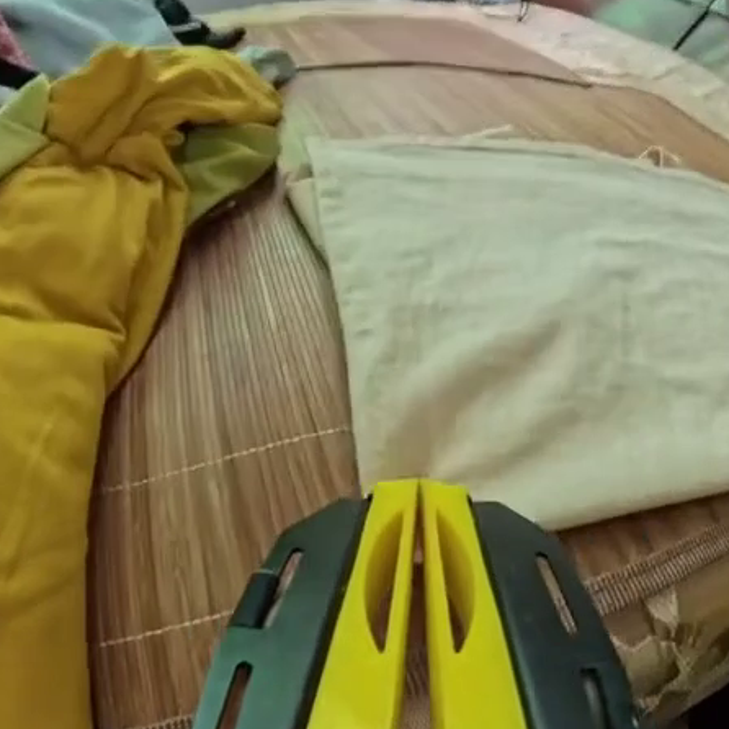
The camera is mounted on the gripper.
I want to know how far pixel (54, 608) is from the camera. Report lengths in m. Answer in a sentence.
From the lens, pixel (54, 608) is about 0.139 m away.
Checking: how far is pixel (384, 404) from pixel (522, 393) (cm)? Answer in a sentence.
The straight-line distance between pixel (384, 404) and pixel (522, 393) is 7.8 cm.
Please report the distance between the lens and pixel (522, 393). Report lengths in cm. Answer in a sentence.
The z-distance from the camera to pixel (522, 393) is 24.6 cm.
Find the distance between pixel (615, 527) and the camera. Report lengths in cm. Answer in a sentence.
From where the picture was taken, pixel (615, 527) is about 20.2 cm away.
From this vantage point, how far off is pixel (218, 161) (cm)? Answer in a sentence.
The range from the camera to pixel (218, 161) is 41.0 cm.
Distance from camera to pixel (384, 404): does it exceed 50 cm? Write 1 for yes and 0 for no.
0
